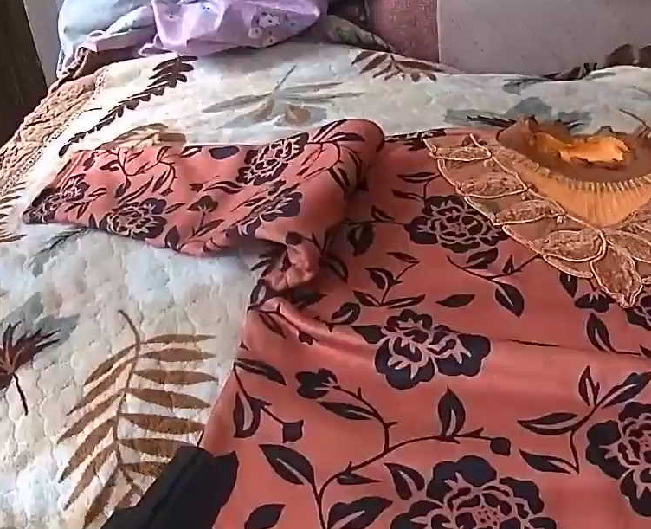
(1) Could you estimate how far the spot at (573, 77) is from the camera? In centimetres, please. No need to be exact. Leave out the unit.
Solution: 61
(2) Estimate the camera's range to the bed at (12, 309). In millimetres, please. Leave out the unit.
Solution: 395
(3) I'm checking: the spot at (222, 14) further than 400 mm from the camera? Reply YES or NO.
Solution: YES
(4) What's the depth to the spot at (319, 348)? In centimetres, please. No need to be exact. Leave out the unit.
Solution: 32
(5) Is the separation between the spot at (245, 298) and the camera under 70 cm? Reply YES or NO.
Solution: YES
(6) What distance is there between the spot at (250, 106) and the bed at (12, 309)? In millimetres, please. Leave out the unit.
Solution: 345
